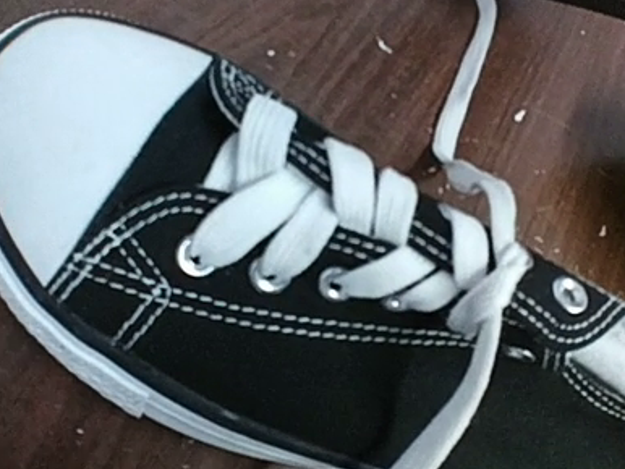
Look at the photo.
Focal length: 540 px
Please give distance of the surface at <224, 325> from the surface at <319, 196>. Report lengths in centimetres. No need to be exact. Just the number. 4
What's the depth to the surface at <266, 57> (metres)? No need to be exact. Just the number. 0.19
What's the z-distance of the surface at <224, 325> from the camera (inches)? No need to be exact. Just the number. 5
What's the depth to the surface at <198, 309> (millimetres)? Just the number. 118
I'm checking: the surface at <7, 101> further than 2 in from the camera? Yes
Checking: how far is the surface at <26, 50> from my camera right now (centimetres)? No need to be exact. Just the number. 11
